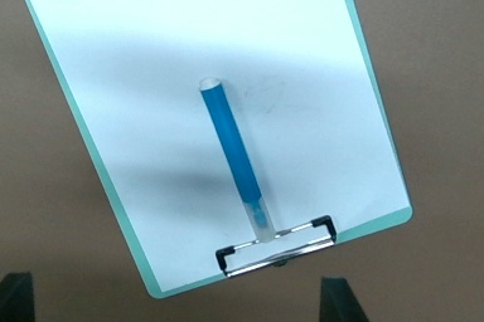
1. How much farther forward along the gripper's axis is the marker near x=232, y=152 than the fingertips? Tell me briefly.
That'd be 20.1 cm.
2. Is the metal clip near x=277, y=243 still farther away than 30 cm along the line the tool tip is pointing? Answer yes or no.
no
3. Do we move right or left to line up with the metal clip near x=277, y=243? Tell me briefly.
right
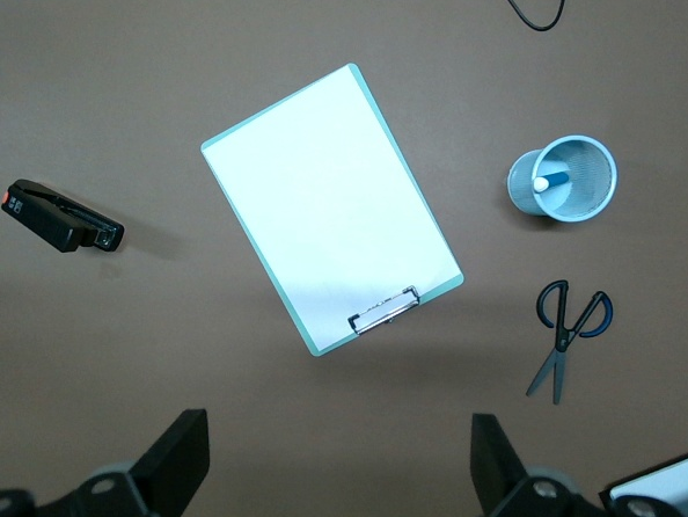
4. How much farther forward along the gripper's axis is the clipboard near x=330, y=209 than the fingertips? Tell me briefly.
That'd be 41.9 cm.
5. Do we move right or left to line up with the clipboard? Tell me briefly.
left
